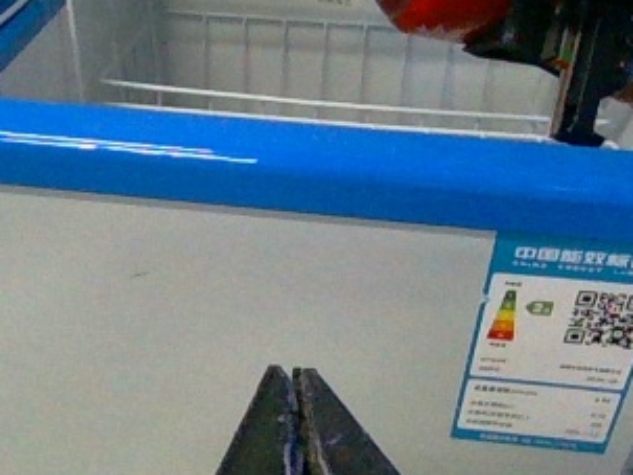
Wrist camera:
Depth reading at pixel column 527, row 342?
13.1 in
Depth reading at pixel column 253, row 264?
12.6 in
Depth reading at pixel column 333, row 74?
32.7 in
Depth reading at pixel column 120, row 137?
11.7 in
Depth reading at pixel column 512, row 275?
12.5 in
Depth reading at pixel column 560, row 187?
11.7 in
